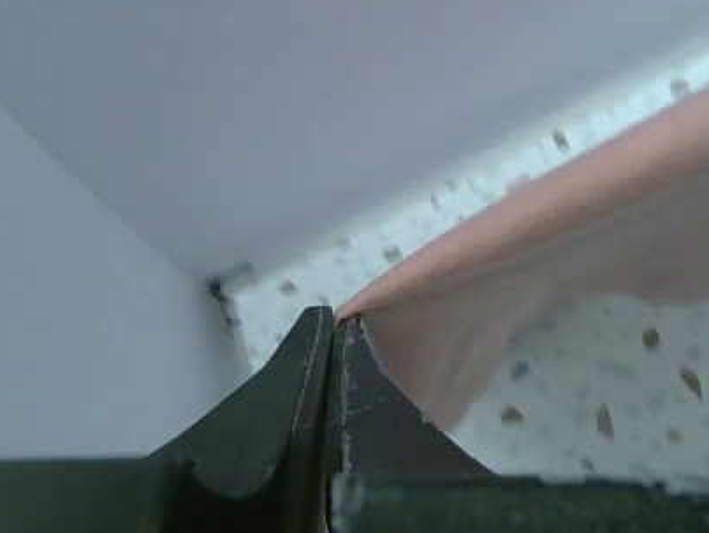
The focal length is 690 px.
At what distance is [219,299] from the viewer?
2.521 ft

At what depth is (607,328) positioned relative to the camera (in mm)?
590

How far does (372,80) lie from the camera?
60.3 cm

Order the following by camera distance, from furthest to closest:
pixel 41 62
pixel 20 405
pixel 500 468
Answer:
pixel 500 468 → pixel 41 62 → pixel 20 405

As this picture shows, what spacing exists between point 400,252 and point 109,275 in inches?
11.22

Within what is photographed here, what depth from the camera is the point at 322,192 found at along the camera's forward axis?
0.691 m

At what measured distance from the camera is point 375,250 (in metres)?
0.726

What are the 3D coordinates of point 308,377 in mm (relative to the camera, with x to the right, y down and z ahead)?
(-7, 17, 105)

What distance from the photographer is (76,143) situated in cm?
56.5

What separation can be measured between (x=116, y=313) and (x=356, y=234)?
27.3 centimetres

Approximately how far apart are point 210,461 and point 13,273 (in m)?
0.438

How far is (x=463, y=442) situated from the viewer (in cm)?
59.0

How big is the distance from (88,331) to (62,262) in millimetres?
56

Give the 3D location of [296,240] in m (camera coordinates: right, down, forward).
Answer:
(-0.061, -0.029, 0.733)

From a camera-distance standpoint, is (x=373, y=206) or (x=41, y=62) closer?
(x=41, y=62)

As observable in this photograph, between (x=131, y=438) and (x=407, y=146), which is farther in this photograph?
(x=407, y=146)

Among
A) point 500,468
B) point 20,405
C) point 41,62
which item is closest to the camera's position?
point 20,405

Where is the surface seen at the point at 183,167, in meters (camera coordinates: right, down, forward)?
(-0.154, -0.089, 0.617)

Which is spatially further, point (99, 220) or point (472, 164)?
point (472, 164)

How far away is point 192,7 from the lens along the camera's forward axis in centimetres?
50.5

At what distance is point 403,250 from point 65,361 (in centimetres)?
35.2

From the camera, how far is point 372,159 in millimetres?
675
